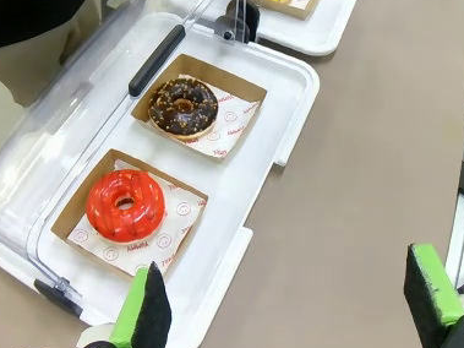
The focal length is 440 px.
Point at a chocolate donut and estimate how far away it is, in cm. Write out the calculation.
Position in the image: (185, 107)
Edges: (155, 93), (213, 122)
Apparent size = √((213 − 155)² + (122 − 93)²) = 65 px
Physical size ≈ 9.1 cm
Depth = focal length × physical size / apparent size = 440 × 9.1 / 65 = 61.6 cm
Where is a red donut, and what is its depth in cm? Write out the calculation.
Position in the image: (125, 205)
Edges: (99, 233), (153, 179)
Apparent size = √((153 − 99)² + (233 − 179)²) = 76 px
Physical size ≈ 8.9 cm
Depth = focal length × physical size / apparent size = 440 × 8.9 / 76 = 51.5 cm
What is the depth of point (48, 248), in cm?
47.5
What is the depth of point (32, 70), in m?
0.944
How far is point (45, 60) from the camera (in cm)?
94.4
